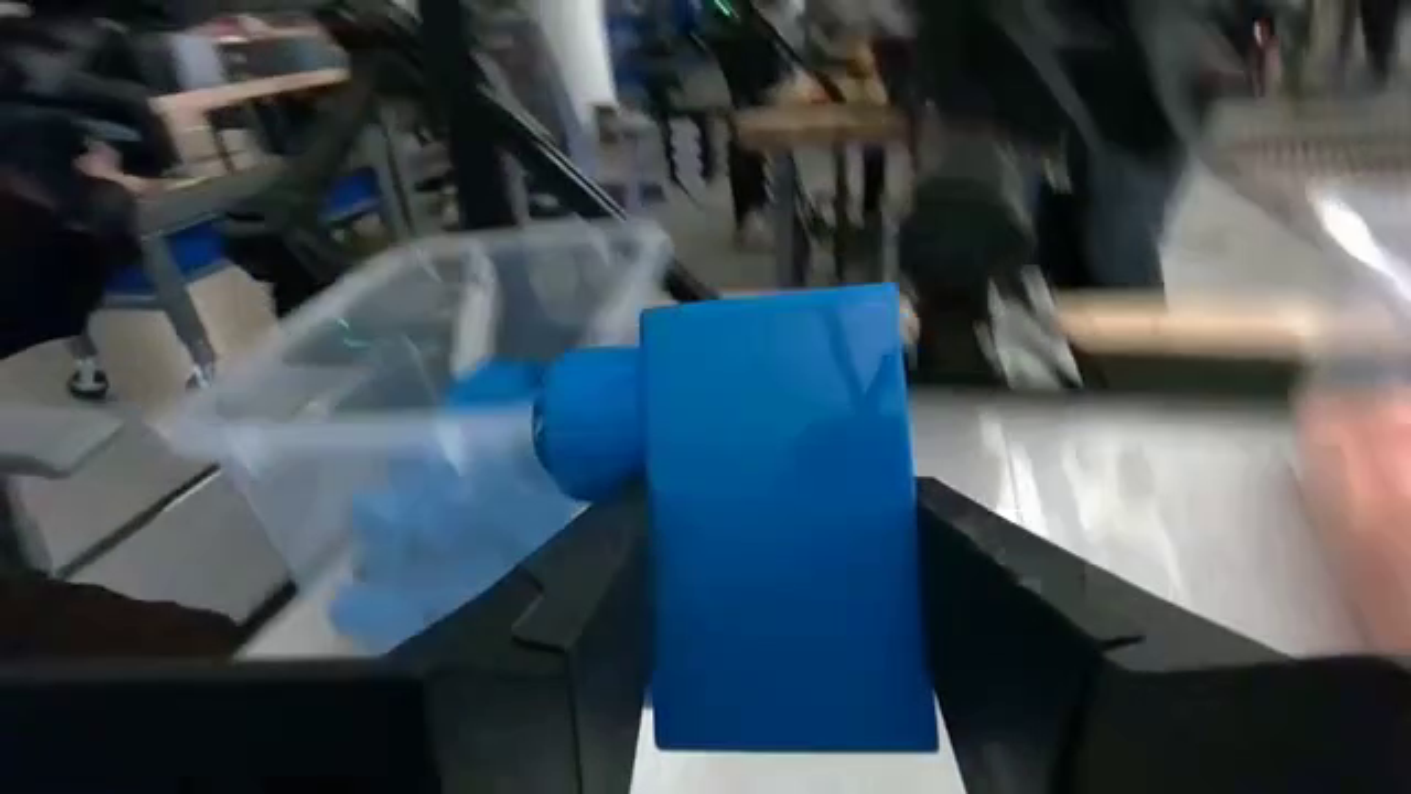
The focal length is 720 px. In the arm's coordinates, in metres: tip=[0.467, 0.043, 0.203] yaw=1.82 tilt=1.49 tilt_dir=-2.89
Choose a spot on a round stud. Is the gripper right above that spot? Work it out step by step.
Round stud: at (580, 424)
Where the gripper would land: (771, 518)
Offset right in the image ≈ -0.027 m
Offset up in the image ≈ 0.004 m
Image right, in the arm's axes = (cos(yaw), sin(yaw)) = (cos(1.82), sin(1.82)) = (-0.247, 0.969)
Image up, in the arm's axes = (-sin(yaw), cos(yaw)) = (-0.969, -0.247)
Move = offset right * image right + offset up * image up = -0.027 * (-0.247, 0.969) + 0.004 * (-0.969, -0.247) = (0.003, -0.027) m
New position = tip + move = (0.467, 0.043) + (0.003, -0.027) = (0.470, 0.016) m
Distance to move = sqrt(0.003^2 + (-0.027)^2) = 0.027 m
Lined up (within 0.02 m)? 0.027 >= 0.02, so no
